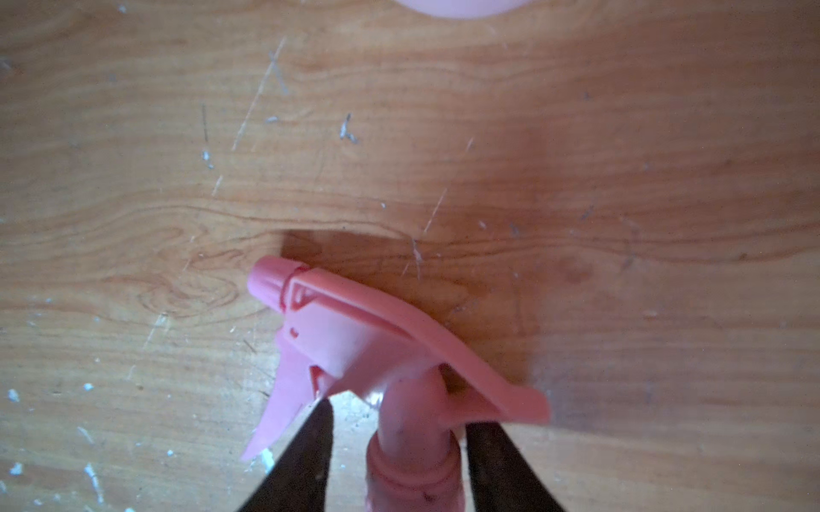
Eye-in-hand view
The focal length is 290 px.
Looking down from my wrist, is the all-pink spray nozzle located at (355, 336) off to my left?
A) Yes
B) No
A) Yes
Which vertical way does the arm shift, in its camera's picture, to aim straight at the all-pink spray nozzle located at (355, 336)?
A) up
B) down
A) up
